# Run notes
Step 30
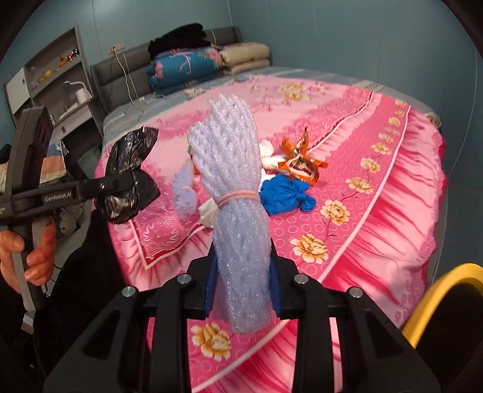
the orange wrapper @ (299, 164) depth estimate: 326 millimeters.
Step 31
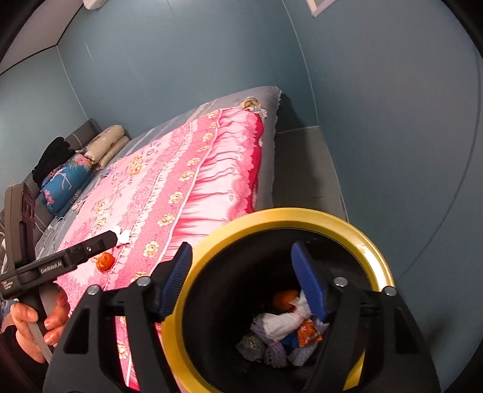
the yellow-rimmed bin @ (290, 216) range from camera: 242 millimeters.
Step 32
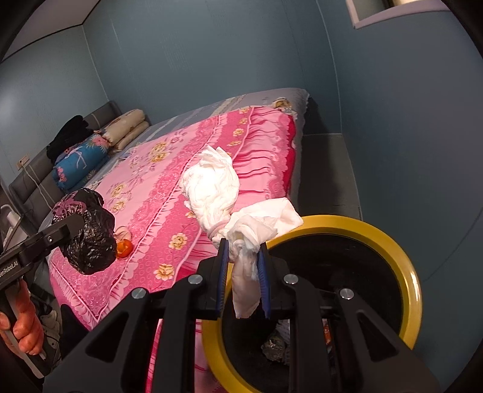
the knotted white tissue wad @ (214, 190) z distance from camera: 145 millimeters.
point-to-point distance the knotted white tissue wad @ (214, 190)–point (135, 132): 2112 millimeters.
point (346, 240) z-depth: 234 millimeters.
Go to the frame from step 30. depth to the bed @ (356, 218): 255 millimeters.
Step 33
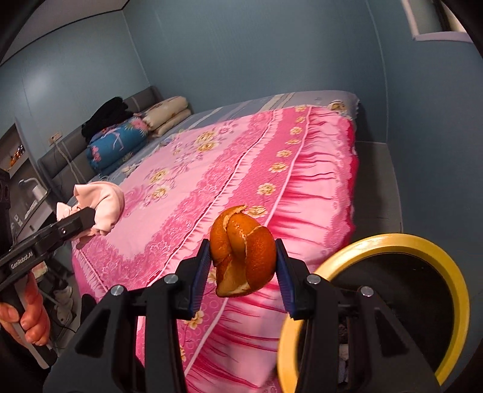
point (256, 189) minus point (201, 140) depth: -497 millimeters.
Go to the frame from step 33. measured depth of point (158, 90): 2089 millimeters.
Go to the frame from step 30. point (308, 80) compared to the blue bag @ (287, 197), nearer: The blue bag @ (287, 197).
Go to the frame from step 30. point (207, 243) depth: 265 millimeters.
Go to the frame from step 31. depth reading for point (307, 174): 1106 millimeters.
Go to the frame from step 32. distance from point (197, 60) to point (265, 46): 635 millimeters.
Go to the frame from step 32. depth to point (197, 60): 1343 millimeters.
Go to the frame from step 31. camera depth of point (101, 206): 740 millimeters.
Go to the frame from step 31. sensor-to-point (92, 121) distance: 1795 millimeters.
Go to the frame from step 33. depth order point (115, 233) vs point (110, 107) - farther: Point (110, 107).
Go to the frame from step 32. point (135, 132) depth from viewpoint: 1745 millimeters.
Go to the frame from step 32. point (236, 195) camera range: 147 millimeters.
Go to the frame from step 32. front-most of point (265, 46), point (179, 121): Point (265, 46).
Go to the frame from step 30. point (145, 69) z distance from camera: 1377 millimeters.
